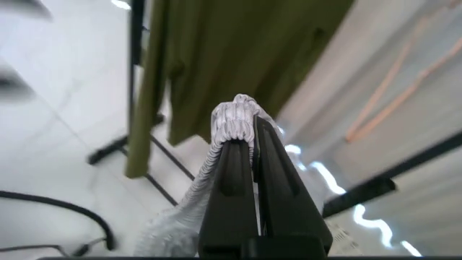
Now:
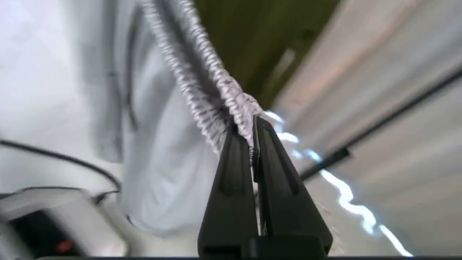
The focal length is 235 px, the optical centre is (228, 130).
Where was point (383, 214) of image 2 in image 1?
[402, 226]
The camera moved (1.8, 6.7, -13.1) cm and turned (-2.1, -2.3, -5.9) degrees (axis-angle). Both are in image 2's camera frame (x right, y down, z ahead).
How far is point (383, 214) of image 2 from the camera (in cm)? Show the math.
Same point in image 1: (402, 226)
Lens distortion: small
With the camera's turn undone = (402, 226) rotated by (2.1, 2.3, 5.9) degrees = (403, 237)
Shift in y = 237 - 214 = 23 px
Pixels from centre = 237 - 130 = 107 px
Depth = (focal length · move down - pixels from centre · move ahead) / shift = (235 · 6.7 - 107 · (-13.1)) / 23 = (1574.5 - (-1401.7)) / 23 = 2976.2 / 23 = 129.4 cm
